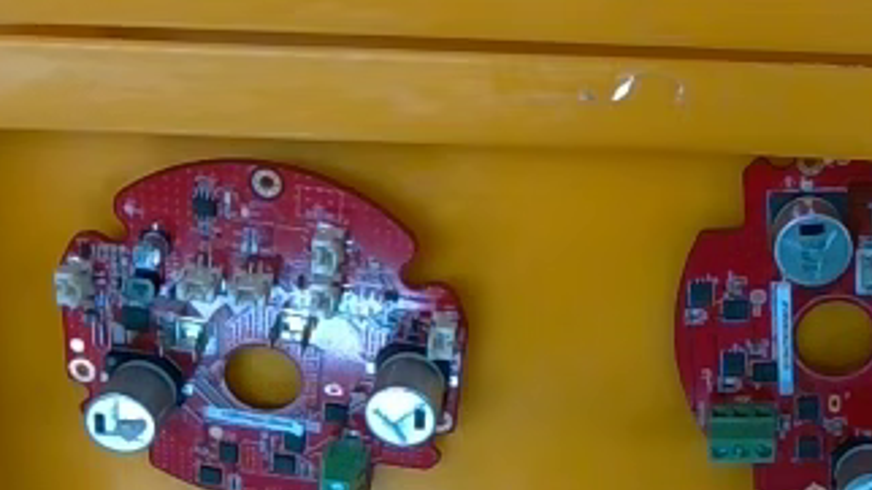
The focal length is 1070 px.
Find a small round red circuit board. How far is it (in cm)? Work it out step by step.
Location: (158, 334)
Opposite edges: (60, 267), (457, 394)
Span in pixels = sqrt((457 - 60)^2 + (394 - 267)^2) = 417 px
Actual span ≈ 9.1 cm
Depth = focal length * actual span / span in pixels = 1070 * 9.1 / 417 = 23.4 cm
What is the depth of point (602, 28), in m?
0.167
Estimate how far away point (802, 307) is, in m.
0.245
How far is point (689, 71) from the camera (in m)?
0.169
